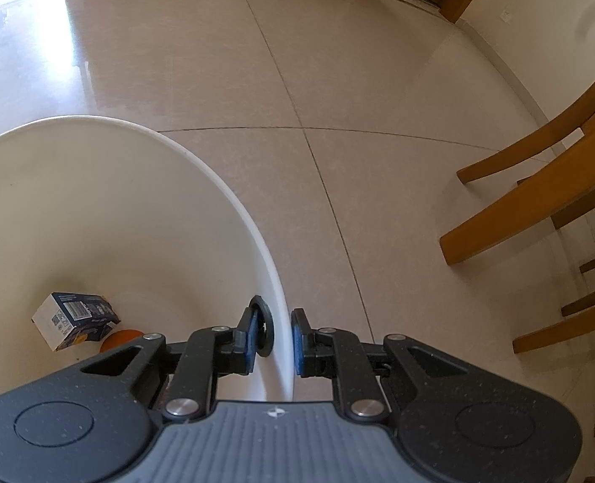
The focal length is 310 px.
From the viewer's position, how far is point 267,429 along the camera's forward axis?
0.051 meters

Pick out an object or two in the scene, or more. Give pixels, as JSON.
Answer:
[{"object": "orange", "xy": [119, 340]}, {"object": "small box", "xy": [75, 319]}, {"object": "bin", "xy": [117, 207]}]

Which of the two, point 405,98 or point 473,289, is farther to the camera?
point 405,98

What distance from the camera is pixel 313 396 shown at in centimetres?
36.0

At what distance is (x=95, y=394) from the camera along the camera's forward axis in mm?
51

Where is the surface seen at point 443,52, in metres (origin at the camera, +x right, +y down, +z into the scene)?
(0.645, -0.812, 1.047)

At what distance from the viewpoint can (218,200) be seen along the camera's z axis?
5.49 inches

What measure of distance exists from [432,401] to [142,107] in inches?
22.14

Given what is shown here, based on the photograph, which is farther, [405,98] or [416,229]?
[405,98]

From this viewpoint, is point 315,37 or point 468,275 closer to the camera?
point 468,275

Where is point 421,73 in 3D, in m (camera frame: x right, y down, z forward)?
(0.410, -0.541, 0.840)

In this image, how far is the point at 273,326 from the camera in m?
0.113

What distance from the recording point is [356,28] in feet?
2.761

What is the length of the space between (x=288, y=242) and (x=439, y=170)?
425 millimetres

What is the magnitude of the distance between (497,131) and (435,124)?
0.395 metres

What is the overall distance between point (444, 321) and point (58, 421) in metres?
0.544

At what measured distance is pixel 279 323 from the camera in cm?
11.0

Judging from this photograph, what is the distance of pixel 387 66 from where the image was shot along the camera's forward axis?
0.775 meters
